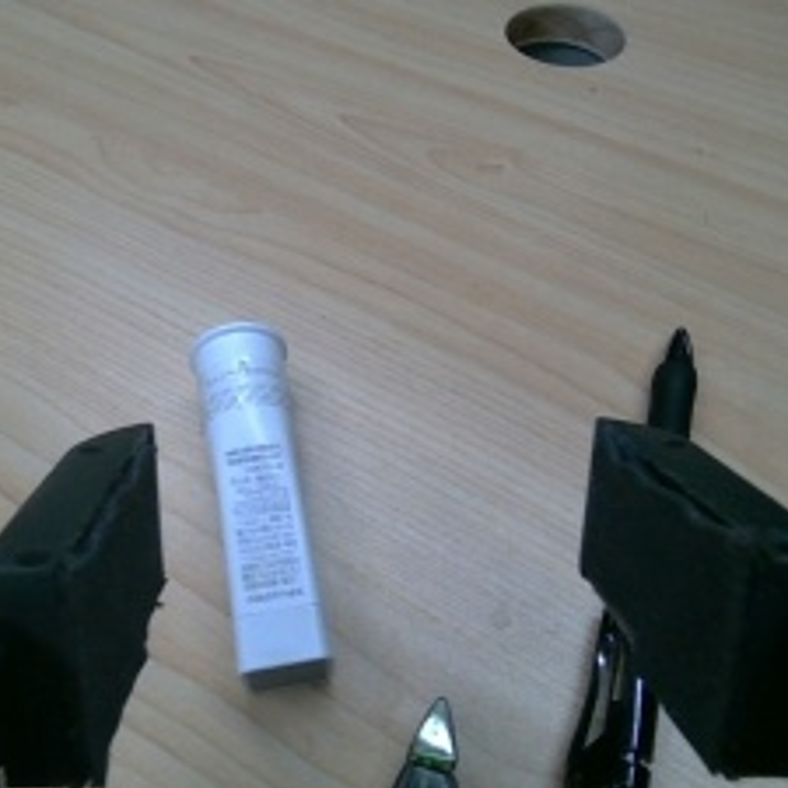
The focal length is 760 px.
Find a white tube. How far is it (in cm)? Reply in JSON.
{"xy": [281, 656], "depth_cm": 15.5}
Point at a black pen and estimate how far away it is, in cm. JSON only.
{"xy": [607, 768], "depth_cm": 15.6}
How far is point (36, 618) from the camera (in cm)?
6.8
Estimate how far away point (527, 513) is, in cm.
19.4
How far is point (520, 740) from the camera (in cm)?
16.4
